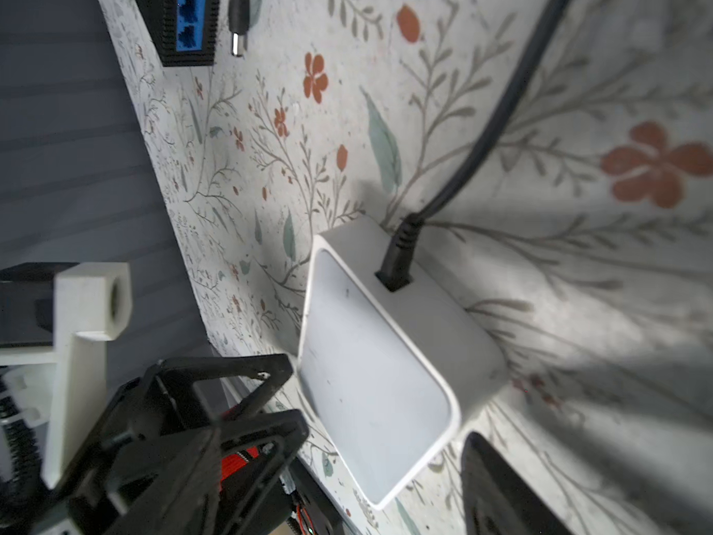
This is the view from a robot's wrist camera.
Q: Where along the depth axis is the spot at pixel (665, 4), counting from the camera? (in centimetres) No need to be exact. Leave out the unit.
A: 5
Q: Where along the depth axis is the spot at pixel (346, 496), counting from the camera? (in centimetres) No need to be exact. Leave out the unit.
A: 26
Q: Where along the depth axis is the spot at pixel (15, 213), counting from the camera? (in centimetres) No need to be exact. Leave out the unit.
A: 43
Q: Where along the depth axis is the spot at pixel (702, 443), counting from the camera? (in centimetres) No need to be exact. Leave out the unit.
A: 7
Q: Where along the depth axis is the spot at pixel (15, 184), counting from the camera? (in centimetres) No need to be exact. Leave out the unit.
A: 43
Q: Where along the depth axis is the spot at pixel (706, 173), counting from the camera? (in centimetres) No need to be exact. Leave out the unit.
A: 6
